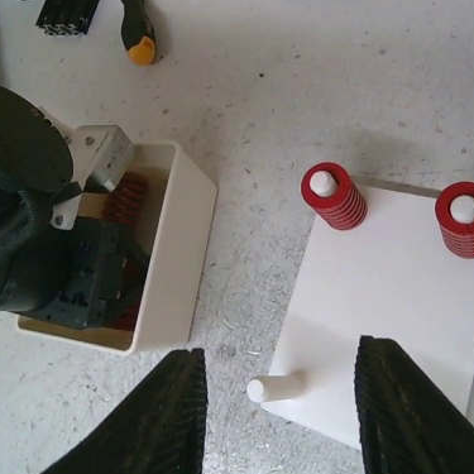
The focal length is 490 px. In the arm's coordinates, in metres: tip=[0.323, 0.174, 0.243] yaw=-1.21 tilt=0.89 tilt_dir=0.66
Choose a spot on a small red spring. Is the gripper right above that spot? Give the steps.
Small red spring: pixel (125, 200)
Going straight down, the gripper lands at: (408, 379)
Offset right in the image ≈ -0.205 m
Offset up in the image ≈ 0.136 m
Image right, in the arm's axes = (cos(yaw), sin(yaw)) = (cos(-1.21), sin(-1.21)) = (0.353, -0.936)
Image up, in the arm's axes = (-sin(yaw), cos(yaw)) = (0.936, 0.353)
Move = offset right · image right + offset up · image up = -0.205 · (0.353, -0.936) + 0.136 · (0.936, 0.353) = (0.055, 0.240) m
Target = tip + move = (0.323, 0.174) + (0.055, 0.240) = (0.378, 0.414) m
Length of the move = √(0.055² + 0.240²) = 0.246 m
Lined up (within 0.02 m)? 0.246 ≥ 0.02, so no
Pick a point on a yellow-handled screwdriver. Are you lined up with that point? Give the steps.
Yellow-handled screwdriver: pixel (137, 25)
Going straight down, the gripper lands at: (408, 379)
Offset right in the image ≈ -0.213 m
Offset up in the image ≈ 0.312 m
Image right, in the arm's axes = (cos(yaw), sin(yaw)) = (cos(-1.21), sin(-1.21)) = (0.353, -0.936)
Image up, in the arm's axes = (-sin(yaw), cos(yaw)) = (0.936, 0.353)
Move = offset right · image right + offset up · image up = -0.213 · (0.353, -0.936) + 0.312 · (0.936, 0.353) = (0.217, 0.310) m
Target = tip + move = (0.323, 0.174) + (0.217, 0.310) = (0.540, 0.484) m
Length of the move = √(0.217² + 0.310²) = 0.378 m
Lined up (within 0.02 m)? 0.378 ≥ 0.02, so no
